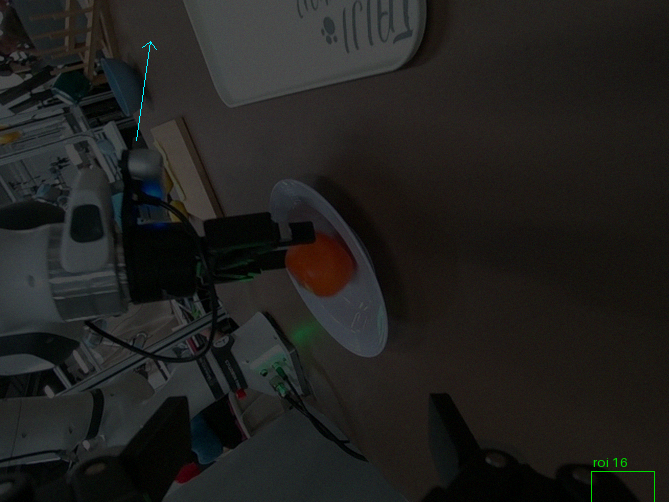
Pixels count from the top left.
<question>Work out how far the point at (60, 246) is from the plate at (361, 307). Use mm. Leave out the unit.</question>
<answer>295</answer>
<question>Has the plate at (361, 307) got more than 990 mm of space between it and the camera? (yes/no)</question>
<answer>No</answer>
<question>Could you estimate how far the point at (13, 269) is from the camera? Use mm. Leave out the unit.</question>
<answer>303</answer>
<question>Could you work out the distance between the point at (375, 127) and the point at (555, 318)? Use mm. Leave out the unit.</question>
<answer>190</answer>
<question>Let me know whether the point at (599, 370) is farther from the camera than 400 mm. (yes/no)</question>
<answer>No</answer>
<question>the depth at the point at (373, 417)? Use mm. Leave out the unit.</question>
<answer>647</answer>
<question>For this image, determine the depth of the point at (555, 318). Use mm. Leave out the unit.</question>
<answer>256</answer>
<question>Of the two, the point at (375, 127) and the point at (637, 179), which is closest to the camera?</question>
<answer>point at (637, 179)</answer>
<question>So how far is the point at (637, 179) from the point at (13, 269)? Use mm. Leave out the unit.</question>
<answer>403</answer>
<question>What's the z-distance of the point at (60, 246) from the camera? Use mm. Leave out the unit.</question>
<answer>313</answer>
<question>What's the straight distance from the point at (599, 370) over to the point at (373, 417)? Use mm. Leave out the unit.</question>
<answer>456</answer>
